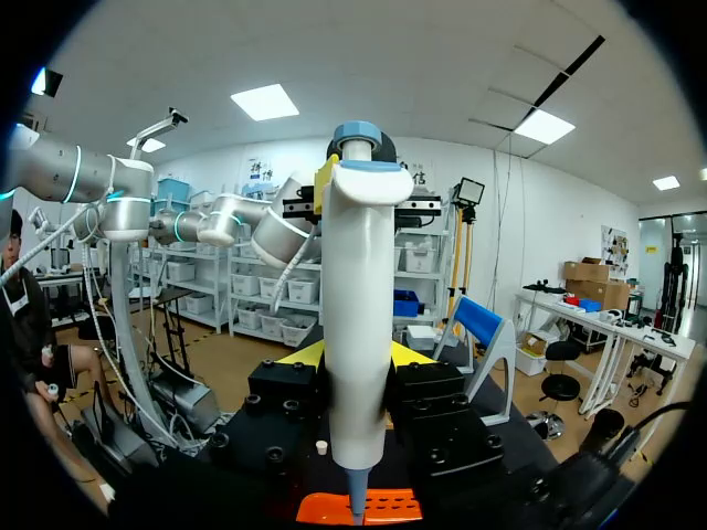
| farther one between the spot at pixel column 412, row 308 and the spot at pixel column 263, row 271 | The spot at pixel column 263, row 271 |
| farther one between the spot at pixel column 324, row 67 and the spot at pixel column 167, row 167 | The spot at pixel column 167, row 167 |
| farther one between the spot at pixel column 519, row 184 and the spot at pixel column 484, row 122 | The spot at pixel column 519, row 184 |
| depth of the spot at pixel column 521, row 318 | 2.48 meters |
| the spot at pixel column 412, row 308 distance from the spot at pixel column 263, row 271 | 1.89 meters |
